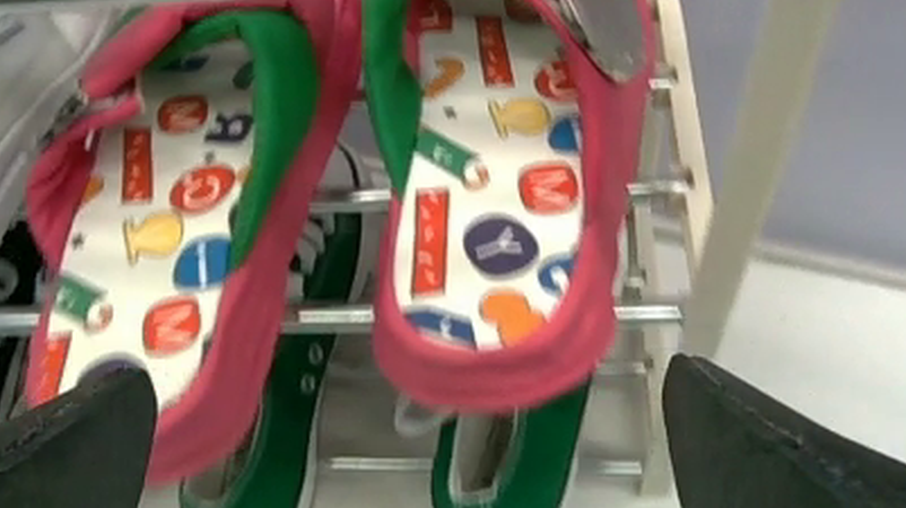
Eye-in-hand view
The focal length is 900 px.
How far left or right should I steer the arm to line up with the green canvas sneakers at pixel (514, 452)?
4.1 centimetres right.
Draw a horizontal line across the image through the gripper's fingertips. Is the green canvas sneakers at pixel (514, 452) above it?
No.
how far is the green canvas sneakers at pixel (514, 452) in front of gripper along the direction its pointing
11.6 centimetres.
